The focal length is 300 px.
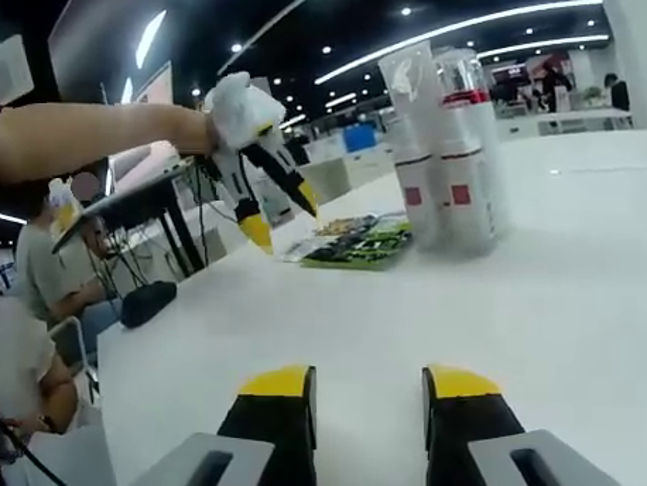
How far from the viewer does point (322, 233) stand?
430mm

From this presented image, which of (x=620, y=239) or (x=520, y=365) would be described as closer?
(x=520, y=365)

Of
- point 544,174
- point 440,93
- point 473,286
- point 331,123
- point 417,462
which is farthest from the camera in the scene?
point 331,123

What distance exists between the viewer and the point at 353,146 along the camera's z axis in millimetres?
3019

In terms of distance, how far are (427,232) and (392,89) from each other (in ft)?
0.456

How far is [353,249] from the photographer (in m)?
0.319

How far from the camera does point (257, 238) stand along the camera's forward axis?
1.115 ft

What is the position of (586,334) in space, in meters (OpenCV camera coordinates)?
(0.130, 0.048, 0.102)

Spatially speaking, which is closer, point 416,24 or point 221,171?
point 221,171

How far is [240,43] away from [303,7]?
1018 mm

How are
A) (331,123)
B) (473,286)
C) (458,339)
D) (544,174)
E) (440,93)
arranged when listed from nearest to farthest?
(458,339), (473,286), (440,93), (544,174), (331,123)

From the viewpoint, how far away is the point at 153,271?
153.9cm

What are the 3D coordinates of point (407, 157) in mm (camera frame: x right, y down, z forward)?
(68, -71, 231)

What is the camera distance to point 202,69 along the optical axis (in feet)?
12.156

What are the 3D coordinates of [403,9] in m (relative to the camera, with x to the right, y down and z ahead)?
(0.964, -3.258, 3.105)

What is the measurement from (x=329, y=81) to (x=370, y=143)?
2784 millimetres

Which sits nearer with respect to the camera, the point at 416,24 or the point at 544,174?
the point at 544,174

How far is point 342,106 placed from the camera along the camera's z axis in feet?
16.708

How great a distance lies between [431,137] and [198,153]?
0.259 m

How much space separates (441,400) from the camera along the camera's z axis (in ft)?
0.257

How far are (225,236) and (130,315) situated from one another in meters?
1.669

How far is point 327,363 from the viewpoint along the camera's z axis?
0.550 feet

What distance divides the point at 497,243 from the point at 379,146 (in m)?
2.808
